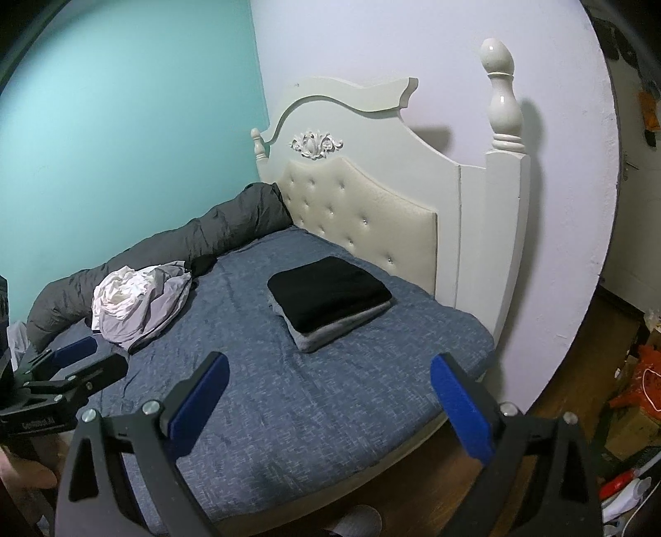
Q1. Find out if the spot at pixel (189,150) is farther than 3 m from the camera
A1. no

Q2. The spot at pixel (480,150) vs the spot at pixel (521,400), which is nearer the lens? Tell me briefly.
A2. The spot at pixel (480,150) is nearer the lens.

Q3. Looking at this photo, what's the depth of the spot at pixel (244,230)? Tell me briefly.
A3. 1.152 m, roughly.

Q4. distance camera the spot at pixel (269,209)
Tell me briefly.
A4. That's 1.167 m.

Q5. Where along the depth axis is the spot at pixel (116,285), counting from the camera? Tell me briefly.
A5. Approximately 0.799 m.

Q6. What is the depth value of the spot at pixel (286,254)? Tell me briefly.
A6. The spot at pixel (286,254) sits about 1.015 m away.

